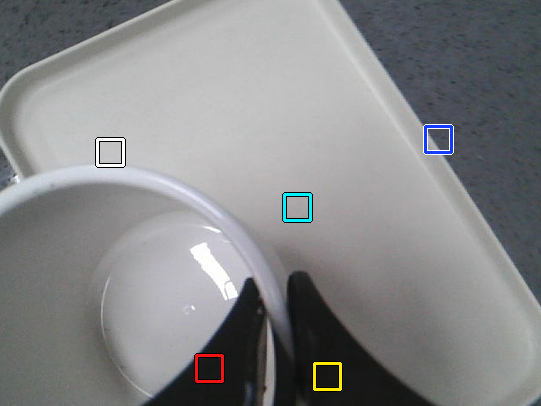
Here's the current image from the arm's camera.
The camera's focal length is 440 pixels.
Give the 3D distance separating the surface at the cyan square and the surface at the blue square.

10.5 centimeters.

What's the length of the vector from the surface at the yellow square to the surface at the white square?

22.7 centimeters.

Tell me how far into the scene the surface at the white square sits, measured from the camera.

26.4 centimeters.

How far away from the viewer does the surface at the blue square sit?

28.9 centimeters.

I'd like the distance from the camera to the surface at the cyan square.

27.1 centimeters.

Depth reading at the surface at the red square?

7.4 centimeters.

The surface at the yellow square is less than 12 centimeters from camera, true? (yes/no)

Yes.

